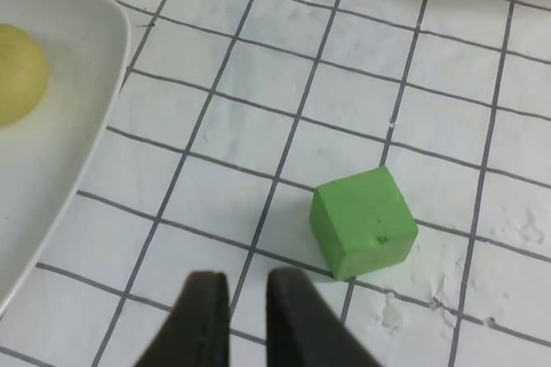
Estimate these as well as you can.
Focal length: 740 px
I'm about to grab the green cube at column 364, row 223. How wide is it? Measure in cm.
4.3 cm.
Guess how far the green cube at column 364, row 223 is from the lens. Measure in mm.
308 mm.
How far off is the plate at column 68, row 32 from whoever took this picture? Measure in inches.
15.9 in.
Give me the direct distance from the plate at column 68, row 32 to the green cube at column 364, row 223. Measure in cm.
19.3 cm.
